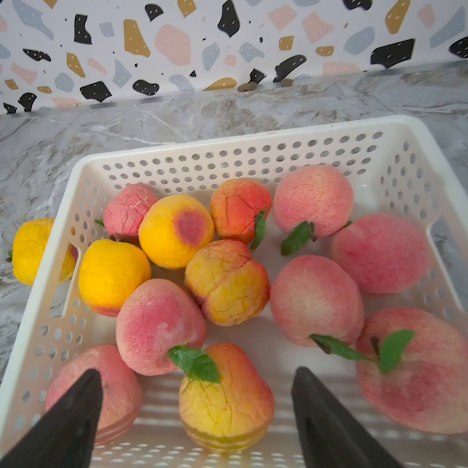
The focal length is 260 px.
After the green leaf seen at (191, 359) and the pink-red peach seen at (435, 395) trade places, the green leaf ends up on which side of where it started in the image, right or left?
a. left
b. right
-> b
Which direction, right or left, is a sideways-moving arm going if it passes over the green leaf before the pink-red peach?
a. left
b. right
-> b
